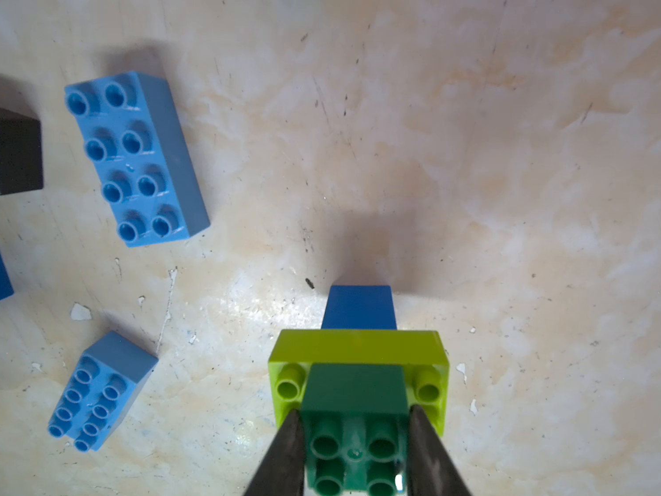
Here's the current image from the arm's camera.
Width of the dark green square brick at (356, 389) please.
About 0.029 meters.
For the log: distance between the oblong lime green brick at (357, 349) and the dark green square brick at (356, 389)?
Approximately 0.015 meters.
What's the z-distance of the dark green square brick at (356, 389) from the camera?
The camera is 0.085 meters from the dark green square brick at (356, 389).
